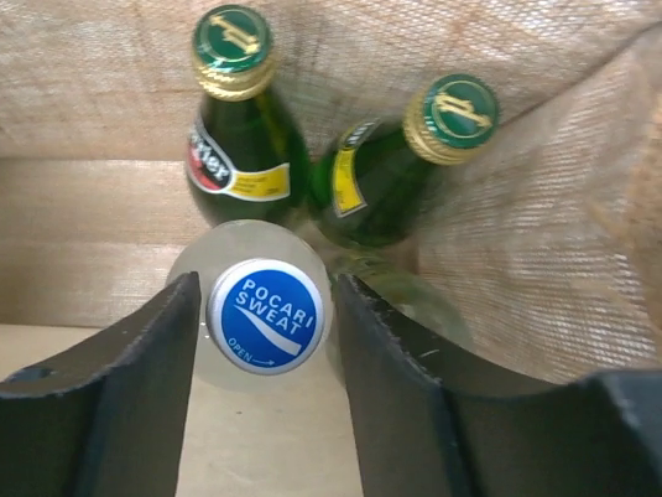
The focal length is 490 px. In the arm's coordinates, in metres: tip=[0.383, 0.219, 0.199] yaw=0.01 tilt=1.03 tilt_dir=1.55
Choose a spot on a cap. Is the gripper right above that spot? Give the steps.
Cap: at (264, 319)
Going straight down, the gripper lands at: (267, 283)
Gap right in the picture ≈ -0.002 m
Gap up in the picture ≈ -0.010 m
Picture right, in the arm's axes = (cos(yaw), sin(yaw)) = (cos(0.01), sin(0.01)) = (1.000, 0.010)
Picture up, in the arm's axes = (-sin(yaw), cos(yaw)) = (-0.010, 1.000)
Move = gap right × picture right + gap up × picture up = -0.002 × (1.000, 0.010) + (-0.010) × (-0.010, 1.000) = (-0.002, -0.010) m
Goal = tip + move = (0.383, 0.219) + (-0.002, -0.010) = (0.381, 0.209) m
Length of the move = √((-0.002)² + (-0.010)²) = 0.010 m
Lined up (within 0.02 m)? 0.010 < 0.02, so yes
